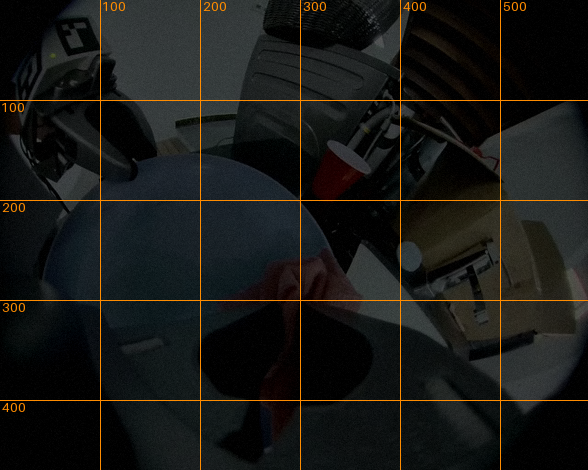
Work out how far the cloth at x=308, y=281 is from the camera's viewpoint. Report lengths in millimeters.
111
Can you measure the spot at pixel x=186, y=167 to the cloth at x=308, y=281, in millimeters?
171
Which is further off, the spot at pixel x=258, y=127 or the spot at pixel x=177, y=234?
spot at pixel x=258, y=127
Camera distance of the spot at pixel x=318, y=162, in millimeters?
299
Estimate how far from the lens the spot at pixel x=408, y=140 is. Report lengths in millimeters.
1037
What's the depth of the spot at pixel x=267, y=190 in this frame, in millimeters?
143
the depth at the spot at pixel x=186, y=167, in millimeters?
122
